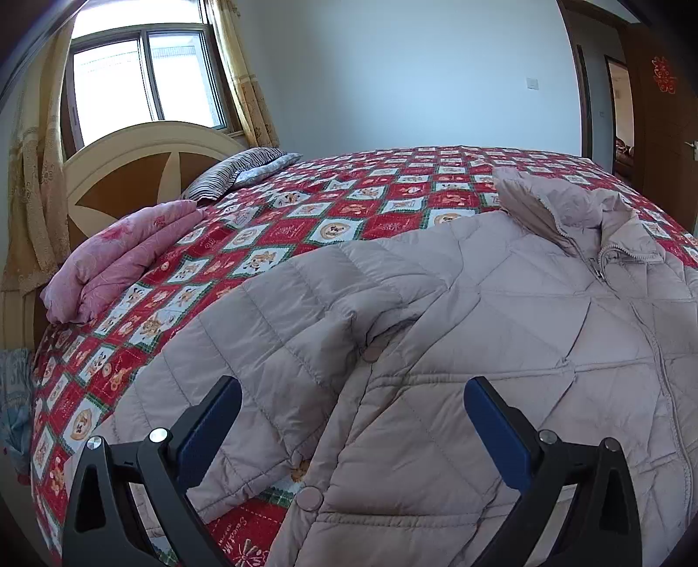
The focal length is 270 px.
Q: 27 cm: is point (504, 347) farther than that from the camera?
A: no
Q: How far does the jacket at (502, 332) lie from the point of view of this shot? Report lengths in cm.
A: The depth is 16.8 cm.
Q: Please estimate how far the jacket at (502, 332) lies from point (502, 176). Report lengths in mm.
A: Somewhere around 231 mm.
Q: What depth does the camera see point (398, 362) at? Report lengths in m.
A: It's roughly 0.165 m from the lens.
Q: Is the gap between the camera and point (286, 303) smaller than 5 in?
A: no
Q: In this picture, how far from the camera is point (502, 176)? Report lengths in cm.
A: Estimated at 27.9 cm.
